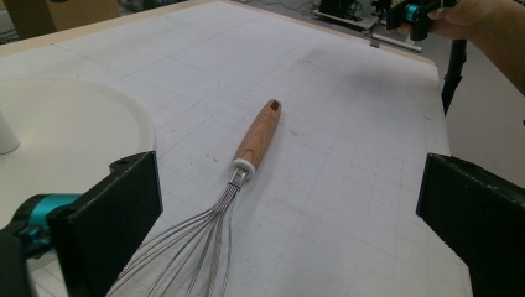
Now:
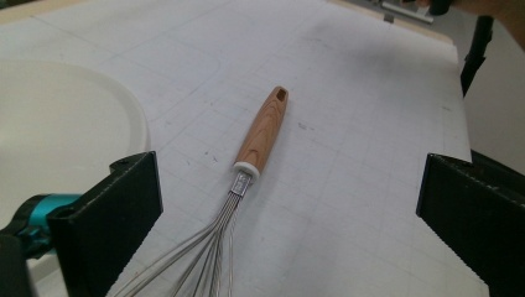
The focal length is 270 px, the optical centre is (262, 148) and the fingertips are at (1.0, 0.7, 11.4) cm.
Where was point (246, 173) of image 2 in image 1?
[243, 169]
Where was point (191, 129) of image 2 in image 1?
[193, 135]
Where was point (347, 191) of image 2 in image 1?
[336, 187]
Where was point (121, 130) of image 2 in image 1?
[131, 136]
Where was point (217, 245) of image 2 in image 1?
[216, 229]
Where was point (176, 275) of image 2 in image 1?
[177, 253]
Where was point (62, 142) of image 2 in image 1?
[77, 147]
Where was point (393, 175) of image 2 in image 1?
[378, 174]
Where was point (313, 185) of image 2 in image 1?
[305, 182]
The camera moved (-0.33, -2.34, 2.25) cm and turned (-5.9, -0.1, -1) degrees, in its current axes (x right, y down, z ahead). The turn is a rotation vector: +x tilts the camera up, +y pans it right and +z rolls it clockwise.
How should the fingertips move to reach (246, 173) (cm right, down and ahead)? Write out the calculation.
Match in image 1: (243, 169)
Lens distortion: small
Without the rotation = (243, 169) rotated by (5.9, 0.1, 1) degrees = (243, 141)
Parallax in y = 141 − 173 = -32 px
Pixels from centre = 141 − 148 = -7 px
Depth = (focal length × move down − pixels from centre × move ahead) / parallax = (270 × (-2.34) − (-7) × 2.25) / (-32) = (-631.8 − (-15.75)) / (-32) = -616.05 / (-32) = 19.3 cm
Right of the camera = (x − centre x) × depth / focal length = (246 − 262) × 19.3 / 270 = -1.1 cm
Down from the camera = (y − centre y) × depth / focal length = (173 − 148) × 19.3 / 270 = 1.8 cm
Offset = (right, down, depth) − fingertips = (-1.1, 1.8, 19.3) − (1.0, 0.7, 11.4) = (-2.1, 1.1, 7.9) cm
Is that point where the fingertips would close? no
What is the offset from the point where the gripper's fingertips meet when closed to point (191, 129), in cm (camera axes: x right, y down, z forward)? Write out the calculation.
Match in image 1: (193, 135)
Lens distortion: small
Without the rotation = (193, 135) rotated by (5.9, 0.1, 1) degrees = (193, 106)
Parallax in y = 106 − 129 = -23 px
Pixels from centre = 106 − 148 = -42 px
Depth = (focal length × move down − pixels from centre × move ahead) / parallax = (270 × (-2.34) − (-42) × 2.25) / (-23) = (-631.8 − (-94.5)) / (-23) = -537.3 / (-23) = 23.4 cm
Right of the camera = (x − centre x) × depth / focal length = (191 − 262) × 23.4 / 270 = -6.2 cm
Down from the camera = (y − centre y) × depth / focal length = (129 − 148) × 23.4 / 270 = -1.6 cm
Offset = (right, down, depth) − fingertips = (-6.2, -1.6, 23.4) − (1.0, 0.7, 11.4) = (-7.2, -2.3, 12.0) cm
Is that point where the fingertips would close? no
